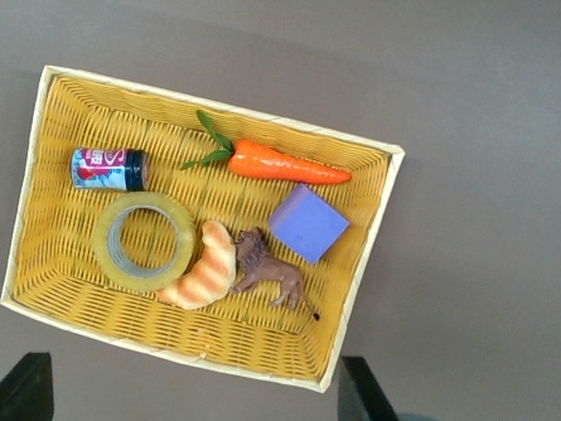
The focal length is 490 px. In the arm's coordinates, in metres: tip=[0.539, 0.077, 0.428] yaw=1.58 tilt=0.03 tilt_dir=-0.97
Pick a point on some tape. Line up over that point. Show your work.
Tape: at (144, 241)
Where the gripper would land: (230, 191)
Gap right in the picture ~ -0.107 m
Gap up in the picture ~ -0.061 m
Picture right, in the arm's axes = (cos(yaw), sin(yaw)) = (cos(1.58), sin(1.58)) = (-0.009, 1.000)
Picture up, in the arm's axes = (-sin(yaw), cos(yaw)) = (-1.000, -0.009)
Move = gap right * picture right + gap up * picture up = -0.107 * (-0.009, 1.000) + (-0.061) * (-1.000, -0.009) = (0.062, -0.106) m
Goal = tip + move = (0.539, 0.077) + (0.062, -0.106) = (0.601, -0.029) m
Length of the move = sqrt(0.062**2 + (-0.106)**2) = 0.123 m
Lined up before the move (within 0.02 m)? 0.123 >= 0.02, so no
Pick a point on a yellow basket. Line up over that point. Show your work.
Yellow basket: at (204, 106)
Where the gripper would land: (230, 191)
Gap right in the picture ~ -0.024 m
Gap up in the picture ~ 0.098 m
Picture right, in the arm's axes = (cos(yaw), sin(yaw)) = (cos(1.58), sin(1.58)) = (-0.009, 1.000)
Picture up, in the arm's axes = (-sin(yaw), cos(yaw)) = (-1.000, -0.009)
Move = gap right * picture right + gap up * picture up = -0.024 * (-0.009, 1.000) + 0.098 * (-1.000, -0.009) = (-0.098, -0.025) m
Goal = tip + move = (0.539, 0.077) + (-0.098, -0.025) = (0.441, 0.052) m
Length of the move = sqrt((-0.098)**2 + (-0.025)**2) = 0.101 m
Lined up before the move (within 0.02 m)? 0.101 >= 0.02, so no
